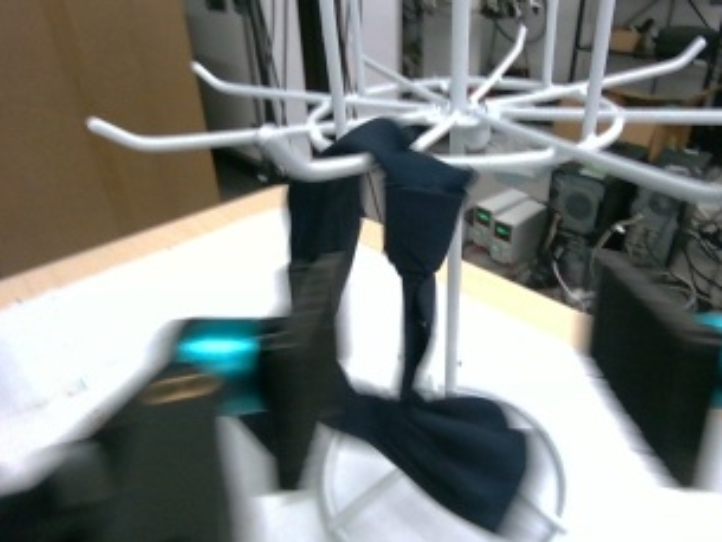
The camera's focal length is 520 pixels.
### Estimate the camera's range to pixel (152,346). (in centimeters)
39.5 centimeters

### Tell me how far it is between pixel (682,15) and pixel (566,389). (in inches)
119.6 inches

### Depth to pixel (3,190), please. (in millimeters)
1614 millimeters

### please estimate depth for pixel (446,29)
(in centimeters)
283.2 centimeters

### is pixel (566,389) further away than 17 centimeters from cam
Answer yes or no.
Yes

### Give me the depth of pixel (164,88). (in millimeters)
1871 millimeters

